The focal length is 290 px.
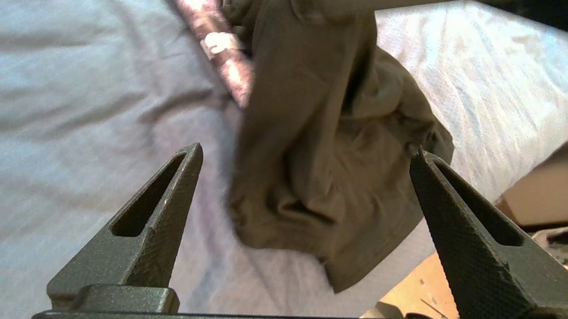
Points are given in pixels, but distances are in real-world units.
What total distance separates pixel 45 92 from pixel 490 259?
0.873 feet

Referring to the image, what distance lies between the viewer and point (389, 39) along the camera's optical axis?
0.45 meters

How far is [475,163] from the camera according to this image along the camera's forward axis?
1.515 ft

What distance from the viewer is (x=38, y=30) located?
21.1 centimetres

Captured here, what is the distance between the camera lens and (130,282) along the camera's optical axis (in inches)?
2.67

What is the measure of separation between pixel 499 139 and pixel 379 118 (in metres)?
0.34

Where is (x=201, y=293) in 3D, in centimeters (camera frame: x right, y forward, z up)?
(-5.8, 20.4, -9.3)

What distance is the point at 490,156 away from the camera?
489mm

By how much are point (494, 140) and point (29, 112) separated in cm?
62.9

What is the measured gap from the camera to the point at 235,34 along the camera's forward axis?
271 mm

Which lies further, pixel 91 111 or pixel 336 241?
pixel 336 241

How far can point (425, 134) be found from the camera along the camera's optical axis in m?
0.36

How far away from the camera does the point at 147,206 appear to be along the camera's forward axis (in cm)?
9.1

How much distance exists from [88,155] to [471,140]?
0.52m

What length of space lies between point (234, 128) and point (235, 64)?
2.30 inches

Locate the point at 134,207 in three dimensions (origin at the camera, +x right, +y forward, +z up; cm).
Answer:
(-4.5, 8.7, -1.3)

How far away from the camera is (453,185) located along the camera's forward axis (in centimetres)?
10.9

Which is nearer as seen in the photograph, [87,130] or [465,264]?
[465,264]

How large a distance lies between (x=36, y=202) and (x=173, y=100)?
11.9 centimetres

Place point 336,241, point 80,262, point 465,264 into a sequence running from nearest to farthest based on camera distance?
point 80,262
point 465,264
point 336,241

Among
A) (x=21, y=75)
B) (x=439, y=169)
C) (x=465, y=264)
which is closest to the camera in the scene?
(x=465, y=264)

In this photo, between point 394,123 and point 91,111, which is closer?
point 91,111

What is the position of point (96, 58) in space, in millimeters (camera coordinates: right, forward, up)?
(-146, 225, 83)
